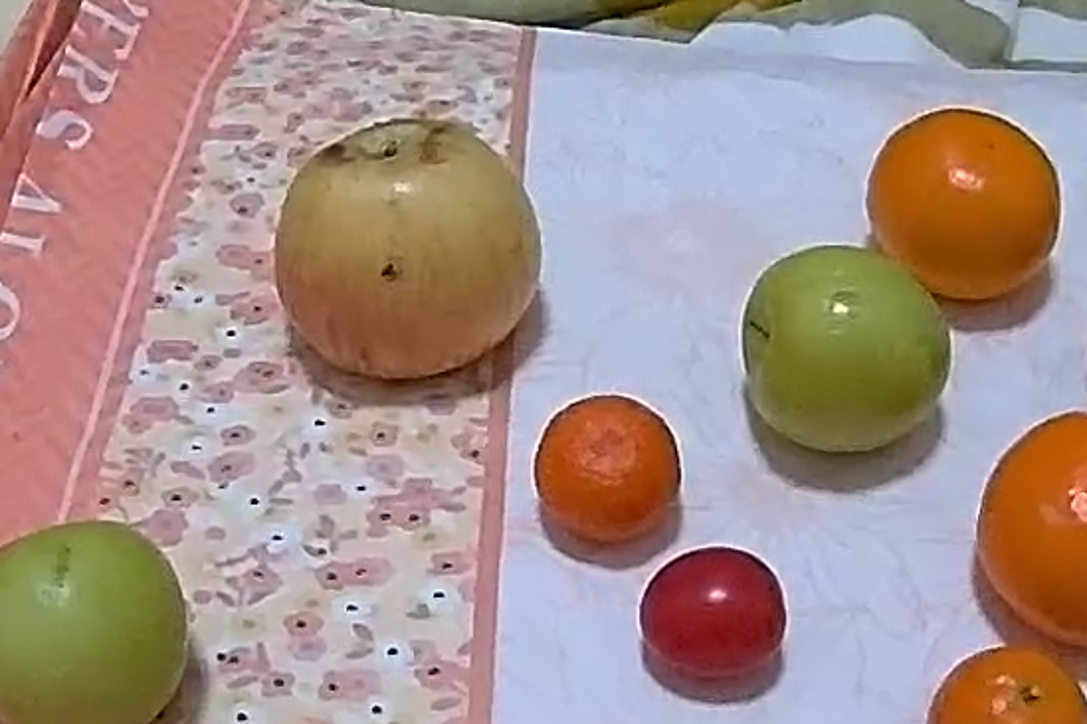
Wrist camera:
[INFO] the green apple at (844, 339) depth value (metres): 0.362
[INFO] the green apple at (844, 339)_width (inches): 2.1
